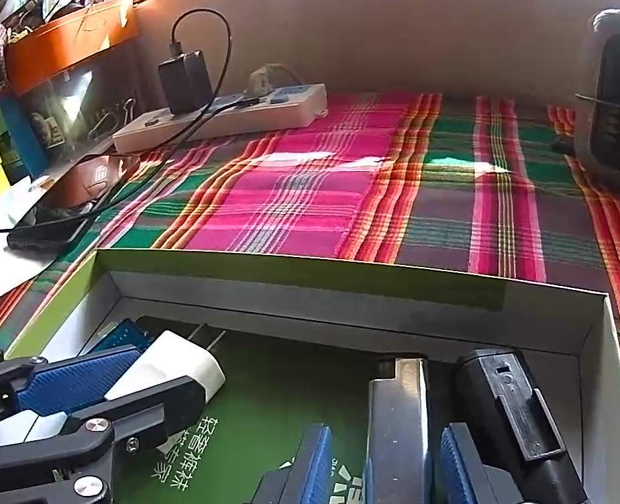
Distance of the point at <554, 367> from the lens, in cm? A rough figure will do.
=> ~13 cm
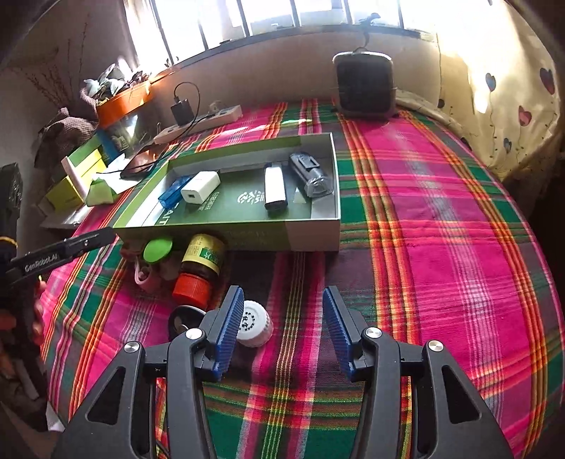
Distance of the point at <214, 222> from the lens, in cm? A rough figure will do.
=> ~16 cm
